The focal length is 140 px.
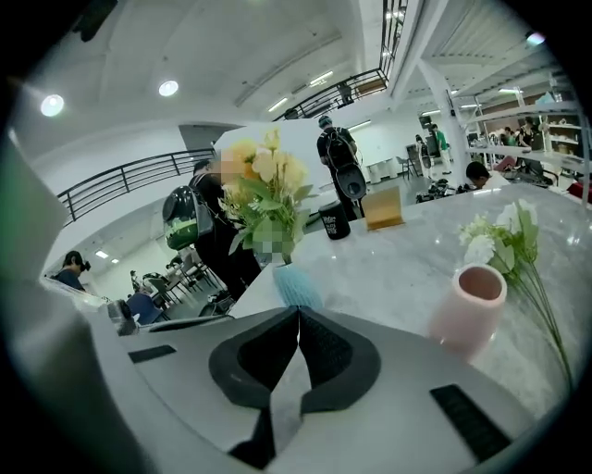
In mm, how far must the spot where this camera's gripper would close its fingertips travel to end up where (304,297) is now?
83

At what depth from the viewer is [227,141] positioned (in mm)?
3454

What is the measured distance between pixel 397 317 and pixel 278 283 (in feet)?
0.588

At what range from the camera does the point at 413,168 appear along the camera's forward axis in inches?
134.70

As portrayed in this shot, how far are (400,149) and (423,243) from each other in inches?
200.42

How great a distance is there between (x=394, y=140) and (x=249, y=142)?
5.292 meters

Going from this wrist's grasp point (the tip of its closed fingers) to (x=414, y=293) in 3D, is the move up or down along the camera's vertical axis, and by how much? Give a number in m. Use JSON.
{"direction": "down", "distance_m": 0.035}

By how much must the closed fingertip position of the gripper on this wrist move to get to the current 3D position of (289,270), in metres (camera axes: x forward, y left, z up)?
(0.074, 0.007, 0.011)

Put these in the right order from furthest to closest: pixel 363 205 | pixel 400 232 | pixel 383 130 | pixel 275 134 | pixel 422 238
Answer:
pixel 383 130
pixel 363 205
pixel 400 232
pixel 422 238
pixel 275 134

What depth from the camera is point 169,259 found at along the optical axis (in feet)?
9.080

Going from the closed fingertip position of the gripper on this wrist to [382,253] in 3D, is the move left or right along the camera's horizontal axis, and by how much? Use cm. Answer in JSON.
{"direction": "right", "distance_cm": 20.4}

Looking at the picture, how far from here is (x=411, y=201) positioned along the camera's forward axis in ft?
7.203

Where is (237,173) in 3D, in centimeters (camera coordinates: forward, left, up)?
(15.3, 7.6, 8.0)

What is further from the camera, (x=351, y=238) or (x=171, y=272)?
(x=171, y=272)

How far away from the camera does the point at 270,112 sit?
4187mm

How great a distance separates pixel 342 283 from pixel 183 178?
4.910 m

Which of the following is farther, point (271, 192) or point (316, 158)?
point (316, 158)

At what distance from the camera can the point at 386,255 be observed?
0.292 meters

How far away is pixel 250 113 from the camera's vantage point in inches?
170.84

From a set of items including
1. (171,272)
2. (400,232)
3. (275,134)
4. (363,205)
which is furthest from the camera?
(171,272)

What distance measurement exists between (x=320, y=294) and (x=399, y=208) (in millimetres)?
355

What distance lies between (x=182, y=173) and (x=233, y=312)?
15.825ft

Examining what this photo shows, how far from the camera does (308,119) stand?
2771mm

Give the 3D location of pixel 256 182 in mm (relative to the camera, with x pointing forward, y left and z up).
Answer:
(167, 55, 72)

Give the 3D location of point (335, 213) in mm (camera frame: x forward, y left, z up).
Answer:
(423, -110, 80)

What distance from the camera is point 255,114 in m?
4.348
